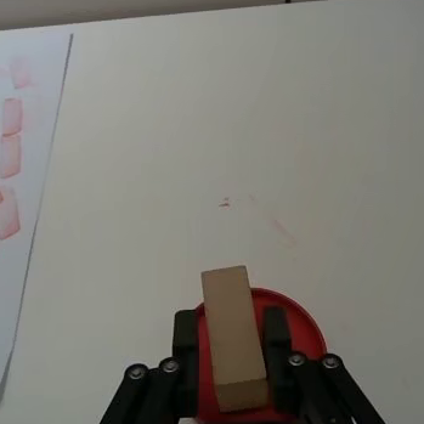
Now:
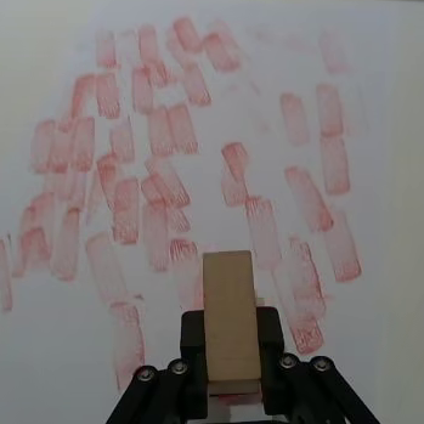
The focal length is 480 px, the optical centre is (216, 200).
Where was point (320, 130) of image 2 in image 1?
[1, 133]
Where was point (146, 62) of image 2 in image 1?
out of view
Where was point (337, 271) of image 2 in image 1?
[0, 232]
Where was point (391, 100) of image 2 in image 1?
[62, 99]
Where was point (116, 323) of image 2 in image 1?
out of view
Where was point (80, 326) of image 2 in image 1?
out of view
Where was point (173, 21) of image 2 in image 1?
out of view
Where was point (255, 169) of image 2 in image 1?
out of view
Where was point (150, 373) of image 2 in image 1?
on the gripper
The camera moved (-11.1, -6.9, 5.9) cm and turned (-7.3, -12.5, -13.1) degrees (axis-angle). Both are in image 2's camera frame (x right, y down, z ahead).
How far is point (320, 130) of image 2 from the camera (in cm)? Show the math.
Match in image 1: (1, 133)
Lens distortion: small
With the camera's turn undone = (1, 133) rotated by (7.3, 12.5, 13.1) degrees = (138, 42)
Parallax in x = 138 - 320 = -182 px
Pixels from centre = 138 - 216 = -78 px
Depth = (focal length · move right - pixels from centre · move ahead) / parallax = (480 · (-11.1) - (-78) · 5.9) / (-182) = (-5328 - (-460.2)) / (-182) = -4867.8 / (-182) = 26.7 cm
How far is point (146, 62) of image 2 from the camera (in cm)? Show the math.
Match in image 1: out of view, so can't triangulate
Depth by eye ≈ 31.2 cm
